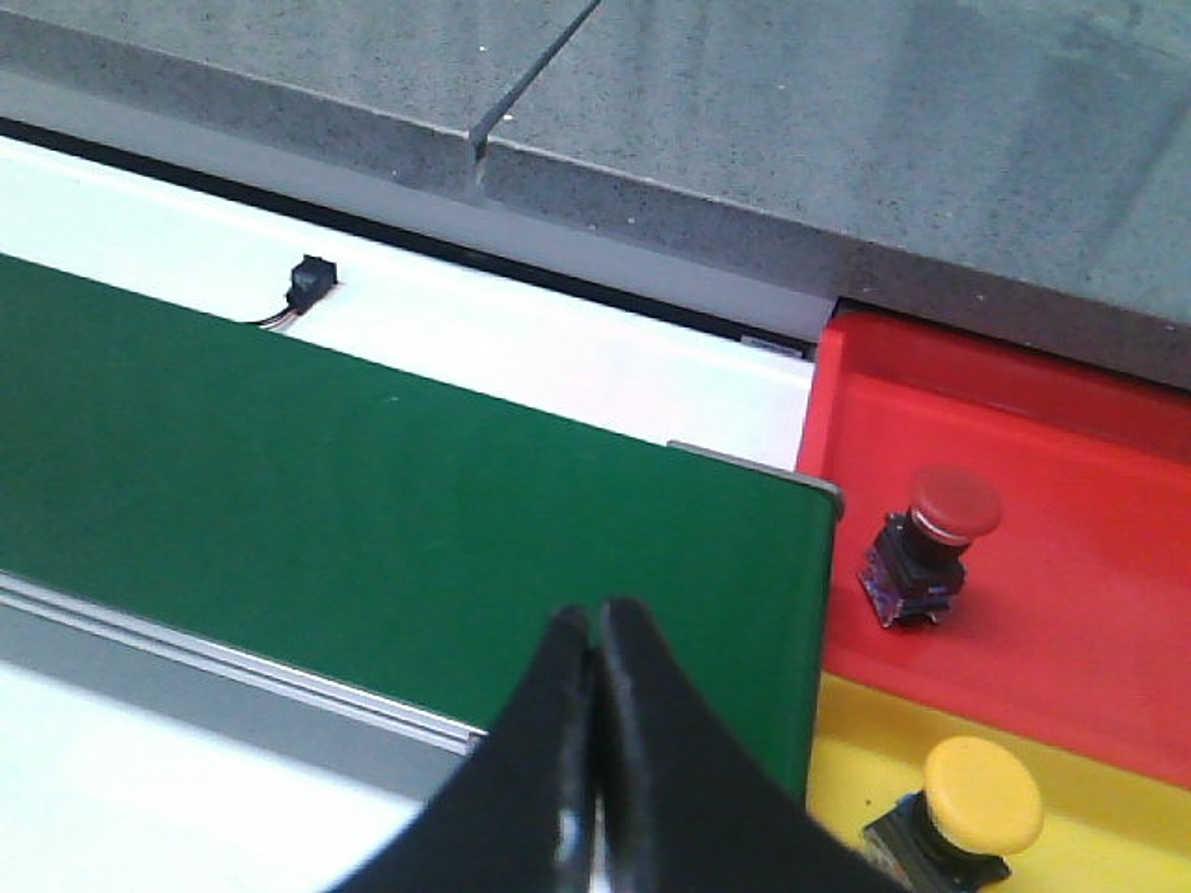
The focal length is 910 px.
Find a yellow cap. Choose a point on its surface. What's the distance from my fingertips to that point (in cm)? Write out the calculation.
Where the fingertips would meet: at (612, 676), depth ≈ 11.7 cm
Yellow cap: at (981, 795), depth ≈ 29.6 cm
Forward = object depth - fingertip depth = 29.6 - 11.7 = 17.9 cm
Right of the fingertips ≈ 12.3 cm
Down from the fingertips ≈ 8.7 cm
Total distance = √(forward² + right² + down²) = √(17.9² + 12.3² + 8.7²) = 23.4 cm
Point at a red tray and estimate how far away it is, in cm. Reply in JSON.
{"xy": [1061, 650], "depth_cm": 43.0}
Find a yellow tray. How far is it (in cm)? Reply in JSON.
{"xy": [1119, 826], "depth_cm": 36.8}
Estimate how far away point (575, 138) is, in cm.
53.2
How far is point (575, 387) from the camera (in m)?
0.52
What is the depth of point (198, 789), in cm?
34.5
